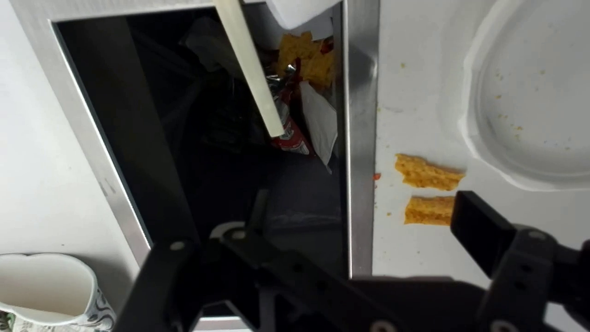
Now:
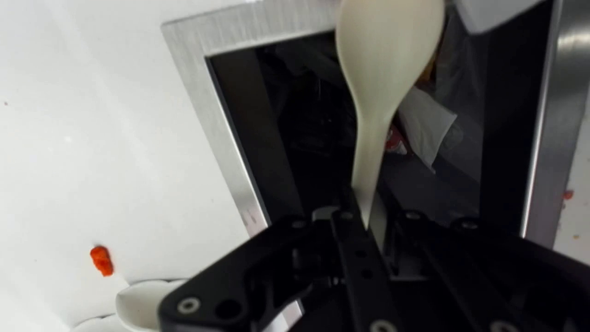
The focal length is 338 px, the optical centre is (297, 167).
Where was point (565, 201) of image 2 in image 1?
[376, 182]
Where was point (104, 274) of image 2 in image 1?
out of view
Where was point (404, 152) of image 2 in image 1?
[306, 152]
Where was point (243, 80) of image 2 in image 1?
[94, 49]
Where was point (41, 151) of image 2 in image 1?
out of view
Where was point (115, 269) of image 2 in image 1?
out of view
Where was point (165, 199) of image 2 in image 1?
[19, 164]
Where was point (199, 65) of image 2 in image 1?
[46, 29]
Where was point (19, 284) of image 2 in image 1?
out of view
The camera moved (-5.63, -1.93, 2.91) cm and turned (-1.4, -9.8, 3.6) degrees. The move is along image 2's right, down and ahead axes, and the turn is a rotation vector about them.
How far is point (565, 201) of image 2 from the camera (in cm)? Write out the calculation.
Same point in image 1: (376, 182)
Lens distortion: small
With the camera's turn undone = (376, 182) rotated by (1.4, 9.8, -3.6) degrees = (441, 167)
Parallax in x = 441 - 565 = -124 px
Pixels from centre = 441 - 297 = 144 px
Depth = (focal length * move right - pixels from centre * move ahead) / parallax = (338 * (-5.63) - 144 * 2.91) / (-124) = (-1902.94 - 419.04) / (-124) = -2321.98 / (-124) = 18.7 cm
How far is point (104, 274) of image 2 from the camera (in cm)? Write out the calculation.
Same point in image 1: out of view, so can't triangulate
Depth by eye: about 26.9 cm
